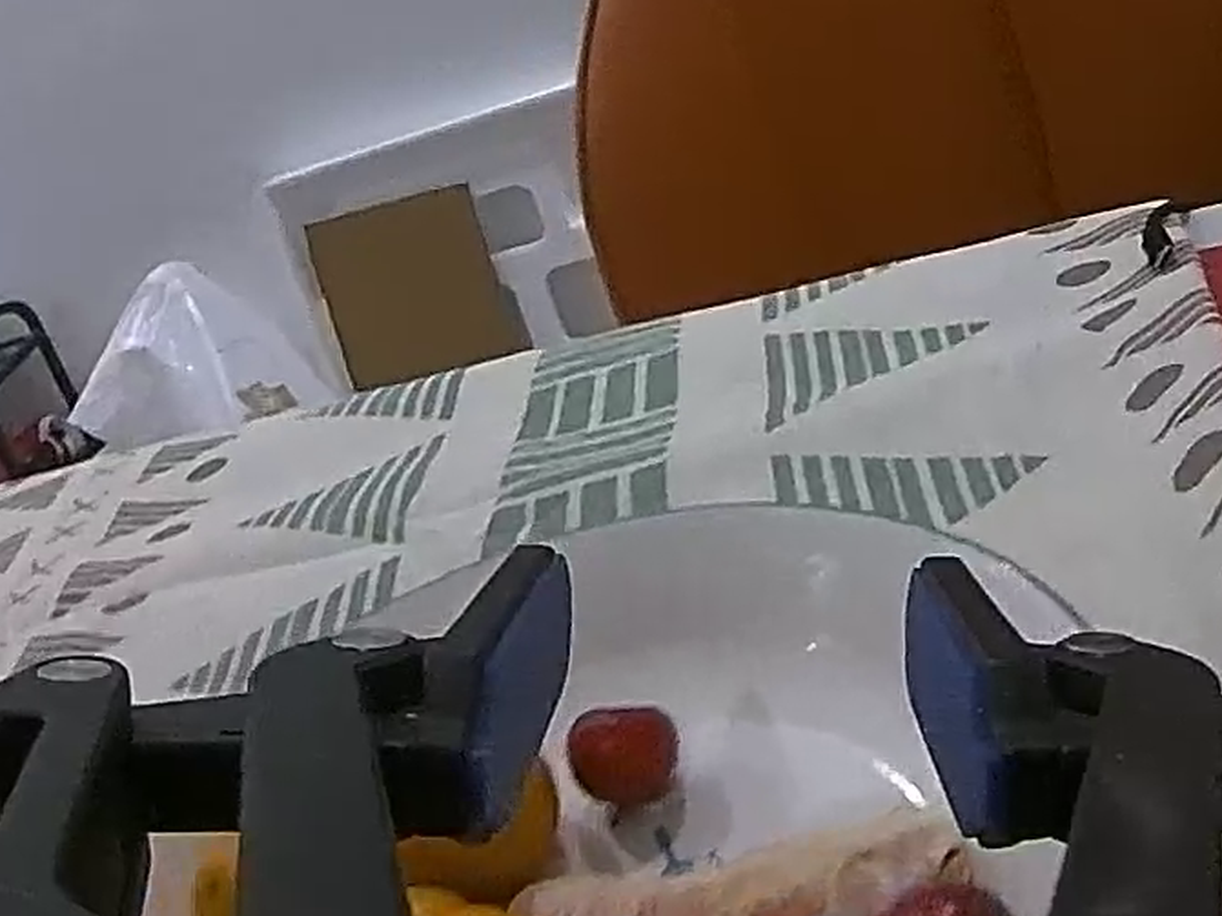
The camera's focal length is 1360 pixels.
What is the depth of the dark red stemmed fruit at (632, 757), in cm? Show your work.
True span ≈ 2.3 cm
Opposite edges: (567, 757), (678, 757)
Apparent span = 678 - 567 = 111 px
Distance from the camera = focal length * true span / apparent span = 1360 * 2.3 / 111 = 28.2 cm
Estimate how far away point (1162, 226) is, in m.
0.44
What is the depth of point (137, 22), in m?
1.73
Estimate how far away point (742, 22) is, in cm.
69.7
